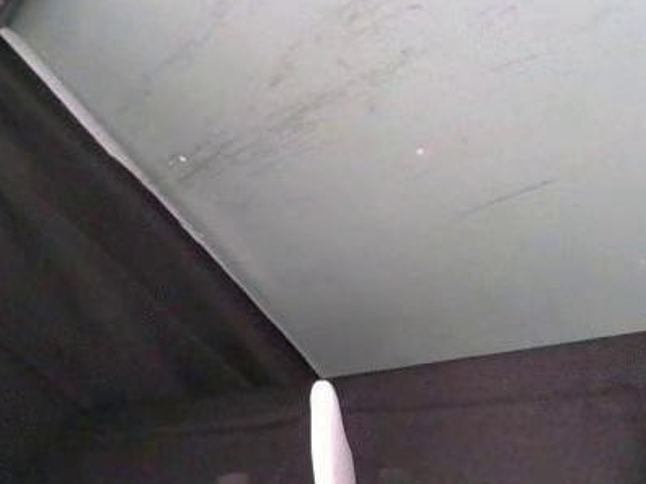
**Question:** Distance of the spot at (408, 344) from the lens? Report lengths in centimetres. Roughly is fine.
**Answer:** 96 cm.

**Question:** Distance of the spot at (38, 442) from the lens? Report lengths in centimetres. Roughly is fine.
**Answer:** 81 cm.

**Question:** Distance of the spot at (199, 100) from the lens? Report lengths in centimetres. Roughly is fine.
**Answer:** 80 cm.

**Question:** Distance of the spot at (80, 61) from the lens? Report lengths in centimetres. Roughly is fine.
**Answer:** 83 cm.

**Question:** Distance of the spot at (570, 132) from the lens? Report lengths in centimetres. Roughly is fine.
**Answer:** 64 cm.

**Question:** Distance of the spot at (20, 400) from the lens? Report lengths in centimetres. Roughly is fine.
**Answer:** 84 cm.

